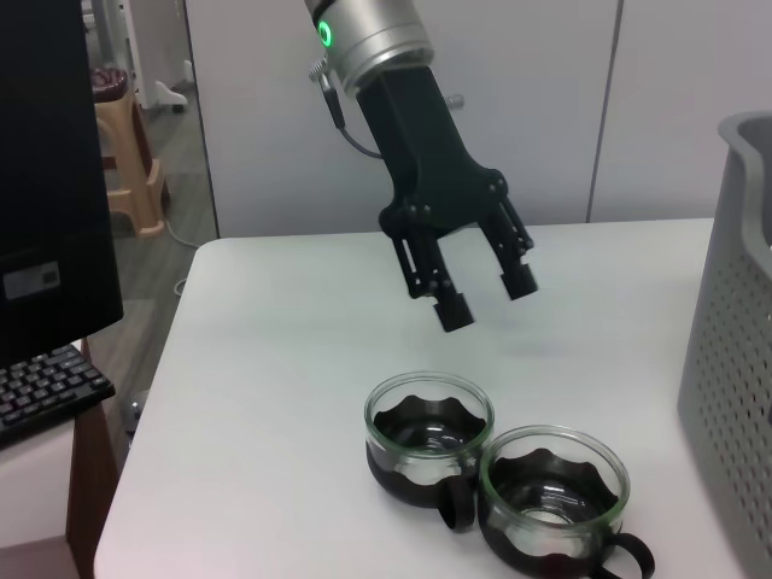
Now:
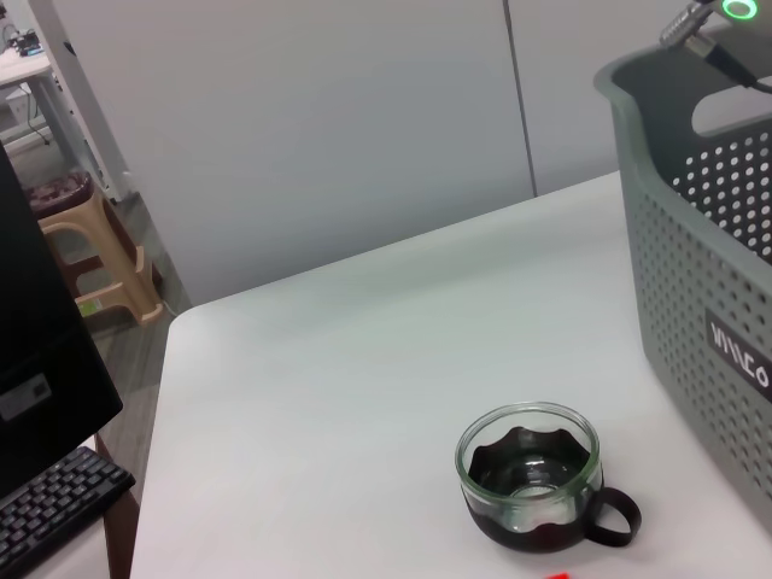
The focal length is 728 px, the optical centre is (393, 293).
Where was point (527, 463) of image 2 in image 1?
[545, 487]
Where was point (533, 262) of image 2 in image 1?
[576, 286]
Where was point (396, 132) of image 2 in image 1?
[471, 119]
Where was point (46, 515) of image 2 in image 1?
[19, 403]
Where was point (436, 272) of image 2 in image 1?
[475, 269]
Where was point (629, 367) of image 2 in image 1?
[657, 417]
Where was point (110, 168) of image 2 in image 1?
[146, 73]
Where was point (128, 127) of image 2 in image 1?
[208, 41]
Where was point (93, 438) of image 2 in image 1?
[84, 338]
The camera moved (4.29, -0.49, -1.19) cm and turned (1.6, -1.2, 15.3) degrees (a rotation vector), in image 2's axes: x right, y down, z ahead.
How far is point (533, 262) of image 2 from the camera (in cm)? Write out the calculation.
Match in image 1: (576, 286)
Lens distortion: small
Corrected for the turn = (576, 286) rotated by (-1.6, 1.2, -15.3) degrees = (586, 256)
Parallax in x = 586 - 533 = 53 px
Pixels from centre = 586 - 393 = 193 px
Depth = (focal length * move right - pixels from centre * move ahead) / parallax = (728 * 4.29 - 193 * (-1.19)) / 53 = (3123.12 - (-229.67)) / 53 = 3352.79 / 53 = 63.3 cm
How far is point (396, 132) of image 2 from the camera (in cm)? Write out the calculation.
Match in image 1: (471, 119)
Lens distortion: small
Corrected for the turn = (471, 119) rotated by (-1.6, 1.2, -15.3) degrees = (440, 124)
Parallax in x = 440 - 396 = 44 px
Pixels from centre = 440 - 393 = 47 px
Depth = (focal length * move right - pixels from centre * move ahead) / parallax = (728 * 4.29 - 47 * (-1.19)) / 44 = (3123.12 - (-55.93)) / 44 = 3179.05 / 44 = 72.3 cm
